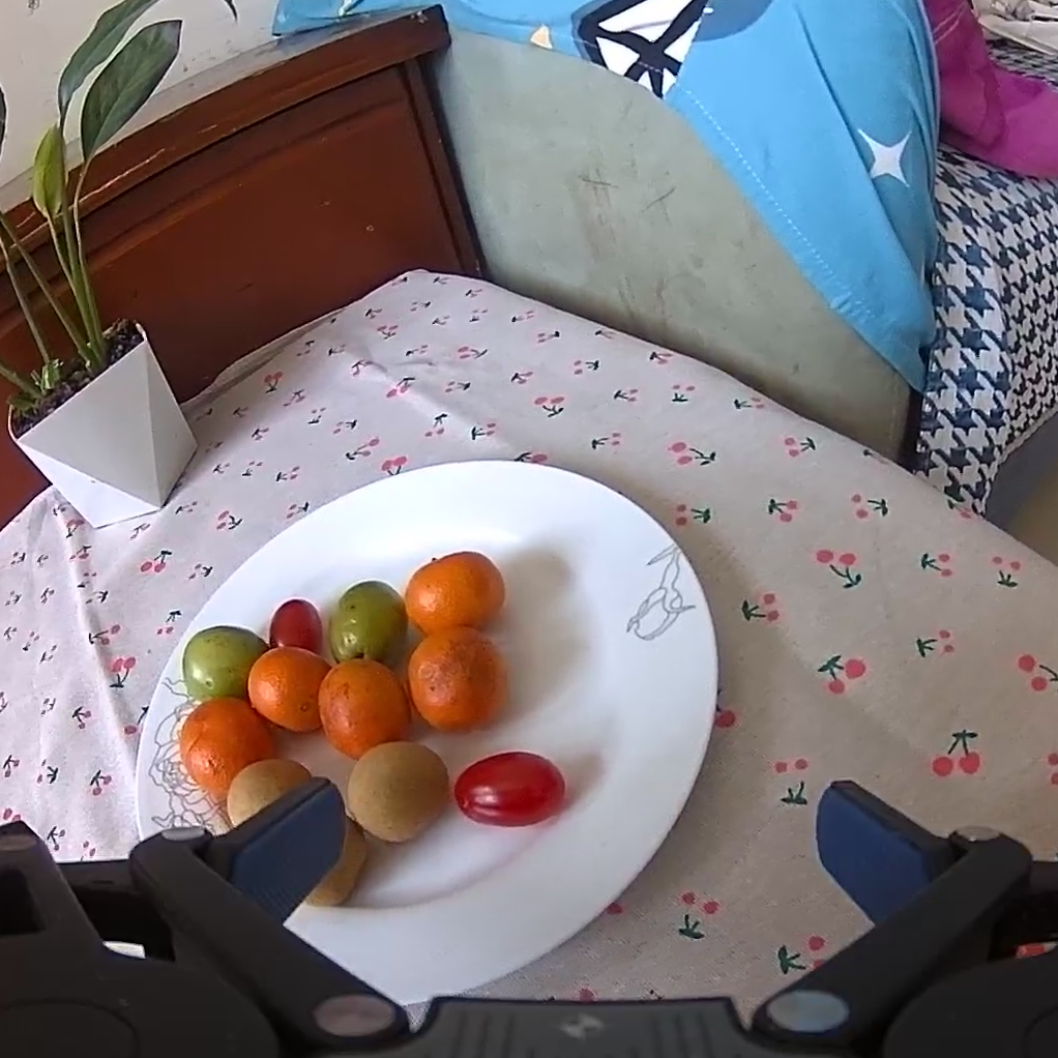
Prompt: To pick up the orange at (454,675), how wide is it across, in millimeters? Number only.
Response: 28

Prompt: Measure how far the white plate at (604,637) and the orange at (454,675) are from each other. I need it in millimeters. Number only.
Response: 51

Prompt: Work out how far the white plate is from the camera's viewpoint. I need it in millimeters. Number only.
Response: 243

